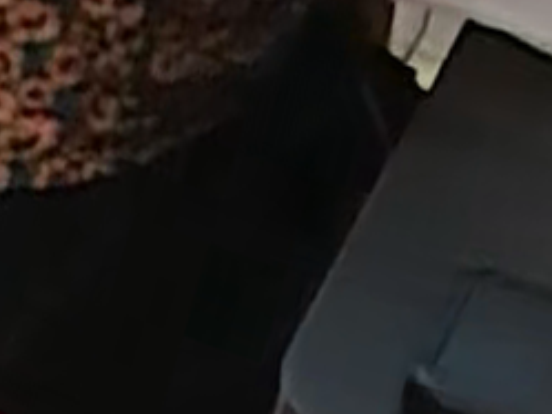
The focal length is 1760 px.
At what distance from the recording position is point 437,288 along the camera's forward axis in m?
0.531

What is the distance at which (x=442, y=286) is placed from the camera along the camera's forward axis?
1.743ft

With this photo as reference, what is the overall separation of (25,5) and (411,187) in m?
0.298

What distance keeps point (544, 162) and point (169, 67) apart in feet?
1.048

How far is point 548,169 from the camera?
2.180ft

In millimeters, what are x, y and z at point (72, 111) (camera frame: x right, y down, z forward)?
(-104, -49, 901)

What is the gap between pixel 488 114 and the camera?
0.680 meters

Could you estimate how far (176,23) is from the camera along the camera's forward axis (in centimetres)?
95.2

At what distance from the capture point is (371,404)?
1.652ft

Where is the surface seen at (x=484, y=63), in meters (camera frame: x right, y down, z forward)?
(0.080, -0.055, 0.687)

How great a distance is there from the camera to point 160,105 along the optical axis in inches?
36.79

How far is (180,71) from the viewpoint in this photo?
0.939 metres

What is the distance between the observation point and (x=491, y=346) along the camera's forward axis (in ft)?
1.717

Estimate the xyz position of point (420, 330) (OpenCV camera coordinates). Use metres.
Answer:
(0.042, 0.036, 0.519)
